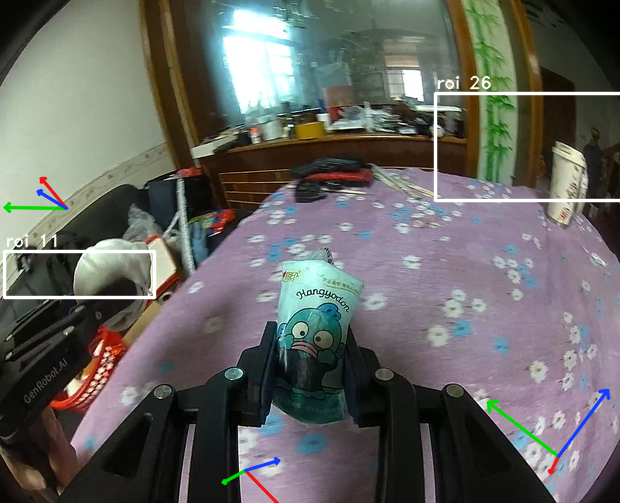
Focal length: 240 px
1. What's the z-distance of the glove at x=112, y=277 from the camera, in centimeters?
11.8 cm
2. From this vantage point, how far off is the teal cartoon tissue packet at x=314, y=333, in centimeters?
9.6 cm
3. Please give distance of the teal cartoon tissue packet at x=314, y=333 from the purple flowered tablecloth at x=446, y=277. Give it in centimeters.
24.3 cm
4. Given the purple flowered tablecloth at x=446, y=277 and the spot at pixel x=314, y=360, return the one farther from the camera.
The purple flowered tablecloth at x=446, y=277
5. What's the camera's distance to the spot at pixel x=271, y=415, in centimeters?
17.7 cm
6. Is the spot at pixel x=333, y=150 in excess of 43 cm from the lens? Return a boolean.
True
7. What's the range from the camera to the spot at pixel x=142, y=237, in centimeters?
89.8 cm
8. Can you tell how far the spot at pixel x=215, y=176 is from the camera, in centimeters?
110.3 cm
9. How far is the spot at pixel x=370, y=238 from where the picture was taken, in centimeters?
35.7 cm
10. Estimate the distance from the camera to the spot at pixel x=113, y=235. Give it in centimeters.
88.2 cm
